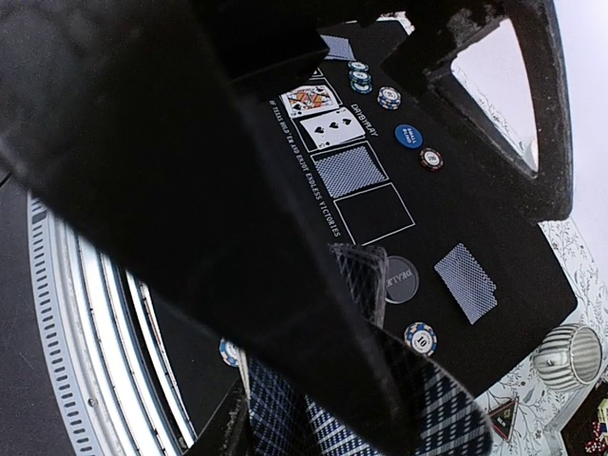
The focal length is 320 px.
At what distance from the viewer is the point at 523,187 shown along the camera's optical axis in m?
0.08

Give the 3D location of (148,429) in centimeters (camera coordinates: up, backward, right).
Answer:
(-22.4, -27.8, -17.2)

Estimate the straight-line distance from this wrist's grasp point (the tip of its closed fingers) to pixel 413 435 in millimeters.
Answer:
47

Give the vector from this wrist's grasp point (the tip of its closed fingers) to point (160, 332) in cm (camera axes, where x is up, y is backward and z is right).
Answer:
(-6.8, -23.3, -16.5)

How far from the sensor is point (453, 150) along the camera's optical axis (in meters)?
0.50

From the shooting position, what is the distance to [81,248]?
349 mm

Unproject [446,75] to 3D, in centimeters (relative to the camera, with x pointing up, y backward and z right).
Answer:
(5.3, -9.9, 5.0)

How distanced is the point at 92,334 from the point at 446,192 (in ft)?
1.71

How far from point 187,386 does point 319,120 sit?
1.333 feet

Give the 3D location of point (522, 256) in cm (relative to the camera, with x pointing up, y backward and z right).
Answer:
(-4.9, -43.2, 34.4)

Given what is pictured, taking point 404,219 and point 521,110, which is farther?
point 521,110

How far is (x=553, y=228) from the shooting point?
47.1cm

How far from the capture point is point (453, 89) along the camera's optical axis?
3.78 inches

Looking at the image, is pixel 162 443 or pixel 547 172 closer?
pixel 547 172

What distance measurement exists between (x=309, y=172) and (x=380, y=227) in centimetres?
12.2

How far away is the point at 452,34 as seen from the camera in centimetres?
7.9

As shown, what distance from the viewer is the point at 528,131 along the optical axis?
52.8 centimetres

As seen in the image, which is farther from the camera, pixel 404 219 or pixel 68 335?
pixel 404 219

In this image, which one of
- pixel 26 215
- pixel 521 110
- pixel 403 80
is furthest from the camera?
pixel 521 110

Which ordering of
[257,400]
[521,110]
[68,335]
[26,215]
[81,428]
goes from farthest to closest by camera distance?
1. [521,110]
2. [26,215]
3. [68,335]
4. [81,428]
5. [257,400]

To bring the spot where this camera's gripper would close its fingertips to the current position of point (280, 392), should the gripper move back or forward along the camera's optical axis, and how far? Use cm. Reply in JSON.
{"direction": "back", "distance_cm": 2.5}

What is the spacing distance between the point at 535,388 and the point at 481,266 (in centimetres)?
20.8

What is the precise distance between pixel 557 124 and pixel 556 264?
0.52 meters

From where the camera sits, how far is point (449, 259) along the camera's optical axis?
412 mm

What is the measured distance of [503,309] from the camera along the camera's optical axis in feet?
1.29

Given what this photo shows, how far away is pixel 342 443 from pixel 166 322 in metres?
0.32

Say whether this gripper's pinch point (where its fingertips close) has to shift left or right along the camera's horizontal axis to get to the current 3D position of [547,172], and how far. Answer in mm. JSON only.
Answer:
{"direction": "right", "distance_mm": 69}
